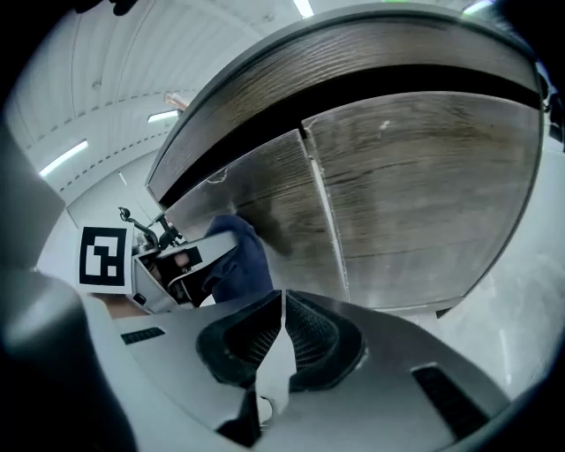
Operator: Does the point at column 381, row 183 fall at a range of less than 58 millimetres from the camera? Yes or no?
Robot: No.
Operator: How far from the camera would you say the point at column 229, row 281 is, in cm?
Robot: Estimated at 17.2 centimetres.
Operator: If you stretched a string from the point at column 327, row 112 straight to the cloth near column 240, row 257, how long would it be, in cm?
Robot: Just about 20.0 centimetres.
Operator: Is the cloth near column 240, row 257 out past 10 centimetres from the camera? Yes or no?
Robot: Yes.
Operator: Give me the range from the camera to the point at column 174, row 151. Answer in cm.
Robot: Its depth is about 15.9 centimetres.
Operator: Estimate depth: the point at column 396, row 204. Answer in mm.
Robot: That's 126 millimetres.
